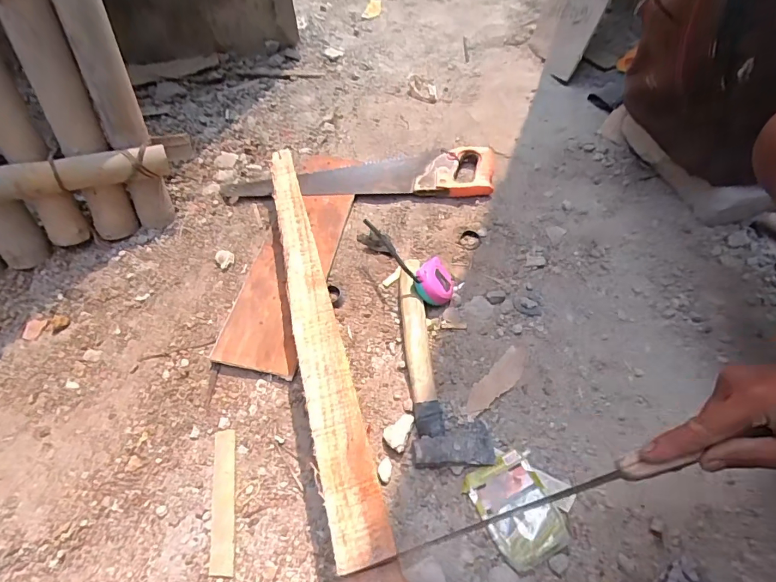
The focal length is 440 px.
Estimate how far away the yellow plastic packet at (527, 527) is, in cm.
51.4
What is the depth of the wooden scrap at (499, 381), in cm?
60.5
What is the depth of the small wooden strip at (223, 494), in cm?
52.7
